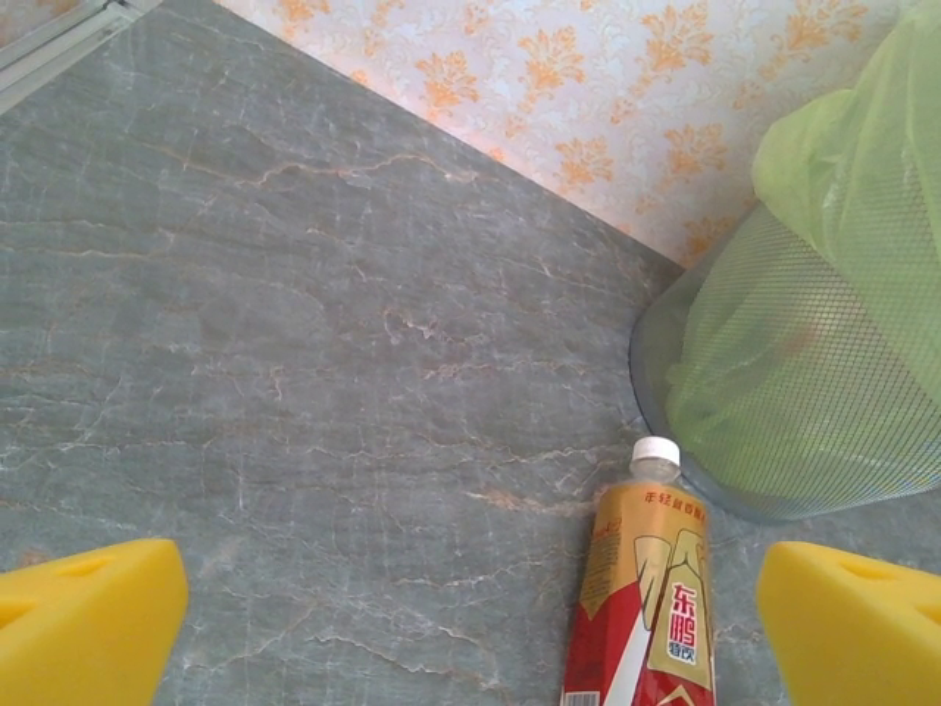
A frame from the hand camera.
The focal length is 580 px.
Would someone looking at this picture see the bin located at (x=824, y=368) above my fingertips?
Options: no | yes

yes

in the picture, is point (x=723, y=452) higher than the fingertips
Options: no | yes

yes

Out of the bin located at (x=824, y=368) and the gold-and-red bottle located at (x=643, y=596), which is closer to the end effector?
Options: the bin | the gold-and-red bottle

the gold-and-red bottle

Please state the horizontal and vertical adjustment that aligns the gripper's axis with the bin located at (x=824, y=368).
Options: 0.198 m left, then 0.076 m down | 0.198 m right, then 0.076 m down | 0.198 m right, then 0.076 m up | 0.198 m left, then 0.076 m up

0.198 m right, then 0.076 m down

